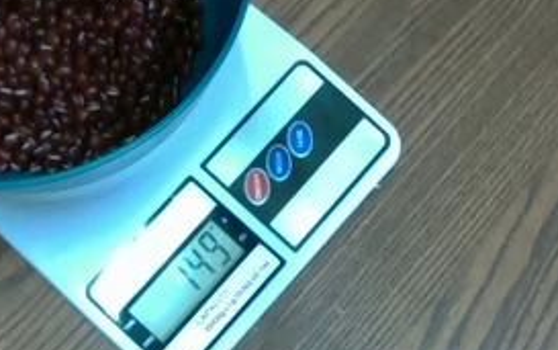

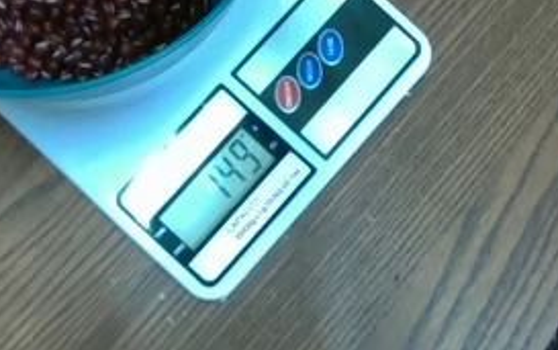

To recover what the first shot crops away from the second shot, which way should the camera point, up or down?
down
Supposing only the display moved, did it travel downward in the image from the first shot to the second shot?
no
